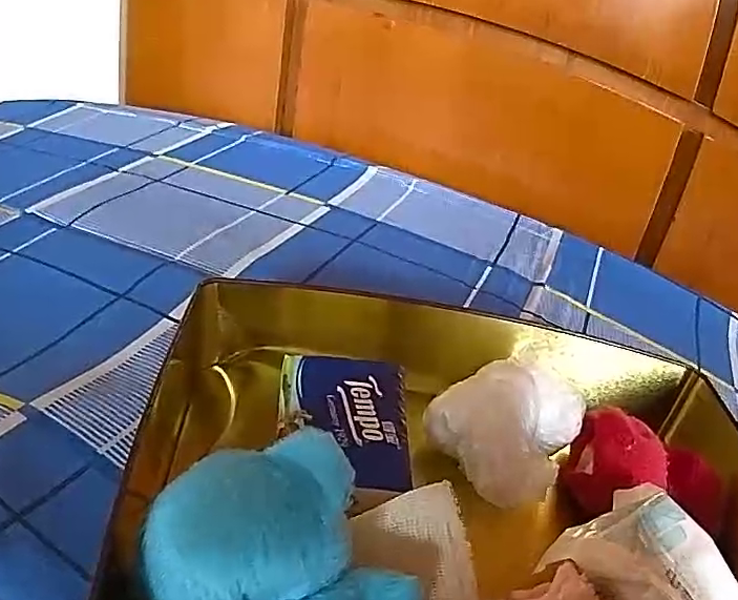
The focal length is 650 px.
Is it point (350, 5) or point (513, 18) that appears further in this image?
point (350, 5)

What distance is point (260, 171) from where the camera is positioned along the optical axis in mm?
551

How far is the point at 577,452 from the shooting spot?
0.942ft

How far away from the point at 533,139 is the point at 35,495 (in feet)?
1.69

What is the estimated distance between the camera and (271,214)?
48.0 cm

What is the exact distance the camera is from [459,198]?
57.4 cm

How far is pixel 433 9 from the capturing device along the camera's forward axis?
56.4 cm

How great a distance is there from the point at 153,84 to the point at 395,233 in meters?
0.45

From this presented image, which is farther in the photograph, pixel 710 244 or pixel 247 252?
pixel 710 244

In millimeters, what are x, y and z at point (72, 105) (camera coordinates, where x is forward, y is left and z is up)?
(673, 321, 243)

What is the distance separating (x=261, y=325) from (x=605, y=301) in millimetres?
289

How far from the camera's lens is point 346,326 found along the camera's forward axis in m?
0.31

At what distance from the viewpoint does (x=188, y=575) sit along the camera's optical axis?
0.505 ft

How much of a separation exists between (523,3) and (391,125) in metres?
0.18

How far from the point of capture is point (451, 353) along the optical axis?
32.1 centimetres

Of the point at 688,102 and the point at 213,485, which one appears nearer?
the point at 213,485

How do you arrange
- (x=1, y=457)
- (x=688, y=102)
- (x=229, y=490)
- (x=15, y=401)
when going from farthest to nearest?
(x=688, y=102), (x=15, y=401), (x=1, y=457), (x=229, y=490)

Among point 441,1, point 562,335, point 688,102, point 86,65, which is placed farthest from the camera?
point 86,65

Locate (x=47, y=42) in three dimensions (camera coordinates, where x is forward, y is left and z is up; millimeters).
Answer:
(1369, 722, 682)

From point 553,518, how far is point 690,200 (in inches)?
15.26

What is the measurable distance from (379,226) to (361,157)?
0.19 meters

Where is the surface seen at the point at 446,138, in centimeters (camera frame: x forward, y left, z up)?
(61.3, -7.9, 15.8)

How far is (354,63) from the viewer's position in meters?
0.62
